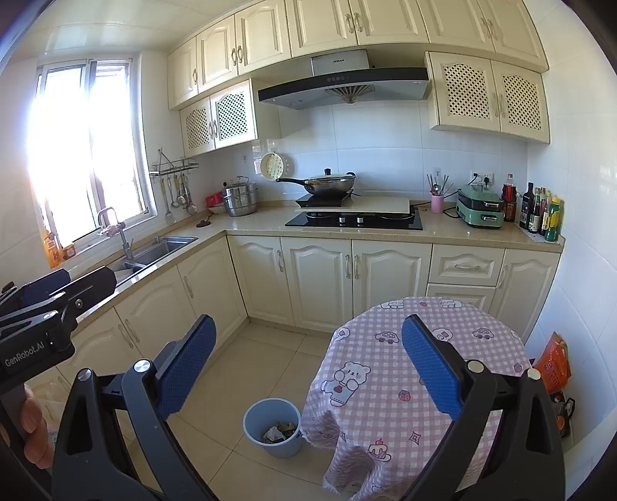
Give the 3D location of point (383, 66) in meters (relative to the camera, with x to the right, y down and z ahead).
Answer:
(0.469, -1.153, 1.109)

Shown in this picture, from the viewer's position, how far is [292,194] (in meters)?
1.824

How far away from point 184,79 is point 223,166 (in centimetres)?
88.0

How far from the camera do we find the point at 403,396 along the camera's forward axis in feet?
1.368

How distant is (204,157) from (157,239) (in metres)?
0.855

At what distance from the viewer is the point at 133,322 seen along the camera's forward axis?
0.851m

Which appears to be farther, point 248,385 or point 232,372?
point 232,372

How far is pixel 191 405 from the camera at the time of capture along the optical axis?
3.496 feet

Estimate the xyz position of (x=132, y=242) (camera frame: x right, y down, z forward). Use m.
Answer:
(-1.213, -0.056, 1.314)

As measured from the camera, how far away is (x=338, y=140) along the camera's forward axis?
4.994ft

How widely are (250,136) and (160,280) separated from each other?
3.444 feet

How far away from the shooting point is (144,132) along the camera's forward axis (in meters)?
1.278

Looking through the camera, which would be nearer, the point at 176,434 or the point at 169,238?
the point at 176,434

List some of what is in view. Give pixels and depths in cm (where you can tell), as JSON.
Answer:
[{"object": "orange bag", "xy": [555, 366]}, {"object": "pink checked cloth", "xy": [385, 363], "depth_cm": 51.8}]

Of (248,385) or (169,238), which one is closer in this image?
(248,385)

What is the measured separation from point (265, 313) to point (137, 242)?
107.0 cm

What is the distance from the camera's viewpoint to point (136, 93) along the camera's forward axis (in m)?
1.139

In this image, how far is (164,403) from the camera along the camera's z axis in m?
0.063
